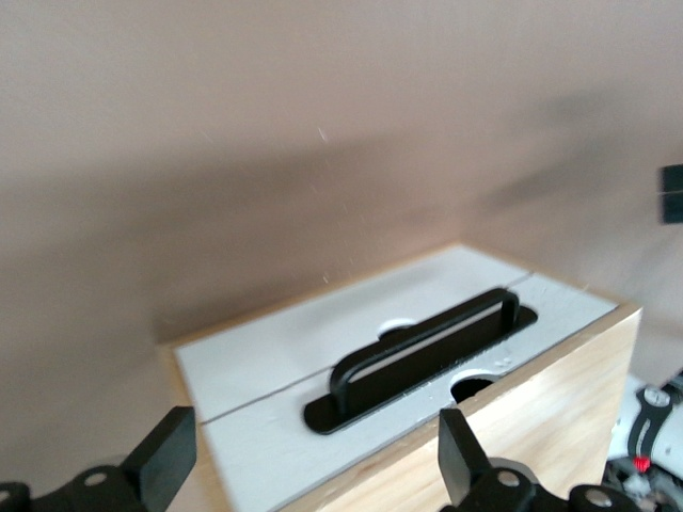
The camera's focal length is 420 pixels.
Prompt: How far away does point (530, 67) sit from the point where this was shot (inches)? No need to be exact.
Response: Around 19 inches.

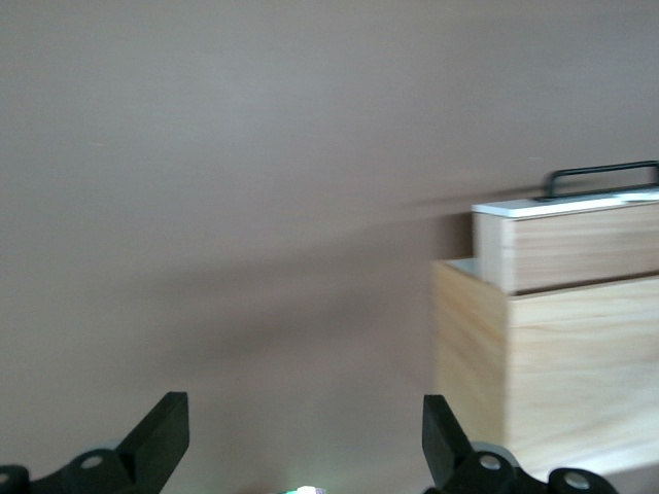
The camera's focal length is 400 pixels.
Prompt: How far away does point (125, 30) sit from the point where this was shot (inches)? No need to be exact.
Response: Around 19 inches.

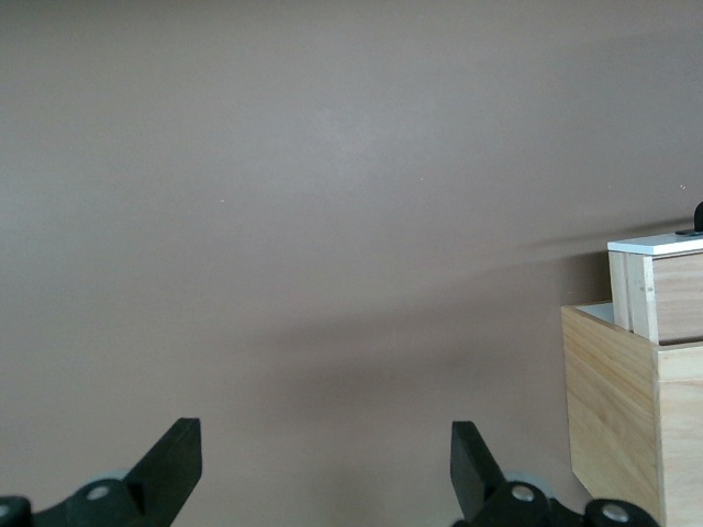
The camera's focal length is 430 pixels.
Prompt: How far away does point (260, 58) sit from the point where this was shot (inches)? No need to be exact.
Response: Around 22 inches.

